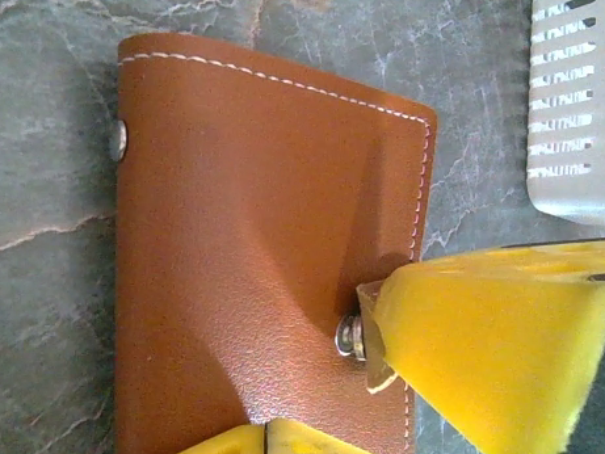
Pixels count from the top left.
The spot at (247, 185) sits 8.9 cm from the camera.
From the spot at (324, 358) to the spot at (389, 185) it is 4.0 cm.
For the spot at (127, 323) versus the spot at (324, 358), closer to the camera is the spot at (127, 323).
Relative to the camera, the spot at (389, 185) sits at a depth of 11.6 cm.
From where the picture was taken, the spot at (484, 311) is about 8.6 cm away.
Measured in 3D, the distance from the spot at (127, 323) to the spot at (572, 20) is 22.1 cm.
